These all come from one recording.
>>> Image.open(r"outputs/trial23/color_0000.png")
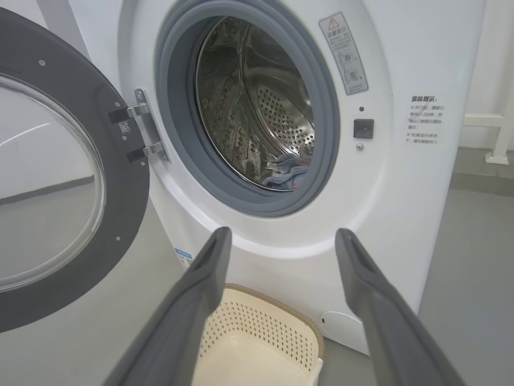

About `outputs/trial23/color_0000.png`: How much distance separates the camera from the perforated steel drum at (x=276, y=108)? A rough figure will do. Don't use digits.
seven hundred sixty-eight millimetres
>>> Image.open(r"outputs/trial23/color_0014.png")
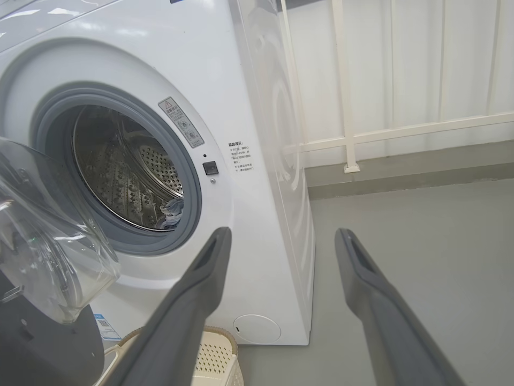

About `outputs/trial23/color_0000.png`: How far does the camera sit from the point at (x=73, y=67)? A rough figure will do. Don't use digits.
four hundred thirty-five millimetres
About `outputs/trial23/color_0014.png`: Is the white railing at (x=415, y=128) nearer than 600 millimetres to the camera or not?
nope
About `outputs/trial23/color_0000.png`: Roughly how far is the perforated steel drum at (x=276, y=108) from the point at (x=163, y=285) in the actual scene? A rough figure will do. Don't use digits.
six hundred twenty-two millimetres
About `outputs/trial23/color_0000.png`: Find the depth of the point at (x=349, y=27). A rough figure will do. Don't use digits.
two hundred sixty-nine millimetres
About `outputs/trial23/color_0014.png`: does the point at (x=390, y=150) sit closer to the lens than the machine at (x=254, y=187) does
nope
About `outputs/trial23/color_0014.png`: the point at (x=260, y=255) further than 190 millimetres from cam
yep
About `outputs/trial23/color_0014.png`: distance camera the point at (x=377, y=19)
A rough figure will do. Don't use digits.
one thousand sixty-seven millimetres
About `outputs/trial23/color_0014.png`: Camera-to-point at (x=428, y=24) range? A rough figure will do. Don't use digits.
one thousand twenty-three millimetres
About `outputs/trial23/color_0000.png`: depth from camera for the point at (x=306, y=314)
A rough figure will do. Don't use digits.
five hundred eighteen millimetres
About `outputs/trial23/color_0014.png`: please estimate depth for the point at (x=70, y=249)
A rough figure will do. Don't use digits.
three hundred eighteen millimetres
